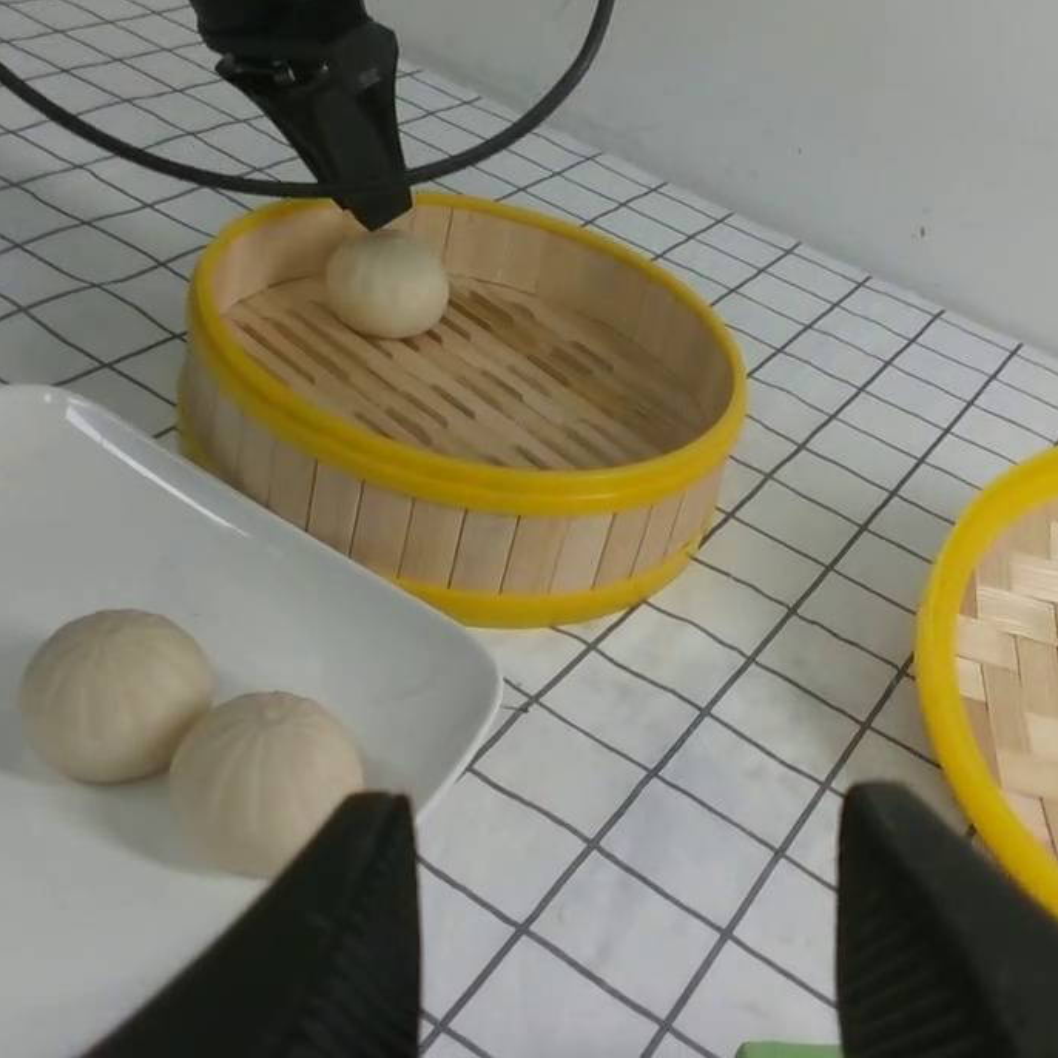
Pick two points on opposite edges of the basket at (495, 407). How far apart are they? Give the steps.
Actual size ~ 22.3 cm
Opposite edges: (213, 245), (705, 528)
Apparent size = sqrt((705 - 213)**2 + (528 - 245)**2) = 568 px
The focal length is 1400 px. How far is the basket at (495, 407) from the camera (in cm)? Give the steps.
Distance = focal length * actual size / apparent size = 1400 * 22.3 / 568 = 55.0 cm
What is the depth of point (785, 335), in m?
0.75
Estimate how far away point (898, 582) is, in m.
0.58
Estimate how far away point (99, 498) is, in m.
0.50
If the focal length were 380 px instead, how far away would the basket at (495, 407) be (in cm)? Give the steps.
Distance = focal length * actual size / apparent size = 380 * 22.3 / 568 = 14.9 cm
